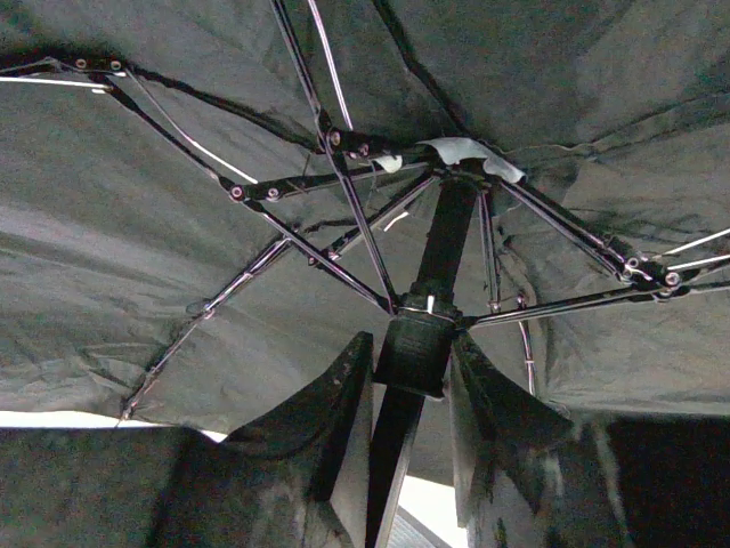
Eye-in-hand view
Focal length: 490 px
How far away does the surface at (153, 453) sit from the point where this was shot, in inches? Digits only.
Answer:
1.4
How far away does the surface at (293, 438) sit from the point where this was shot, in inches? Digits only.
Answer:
2.8
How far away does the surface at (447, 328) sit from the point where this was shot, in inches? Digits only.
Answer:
5.6
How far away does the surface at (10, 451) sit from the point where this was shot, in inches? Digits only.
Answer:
1.4
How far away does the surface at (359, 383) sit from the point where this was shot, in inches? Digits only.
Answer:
4.0
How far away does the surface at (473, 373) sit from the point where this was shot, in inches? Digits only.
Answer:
4.0
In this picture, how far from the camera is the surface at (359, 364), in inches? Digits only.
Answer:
4.3
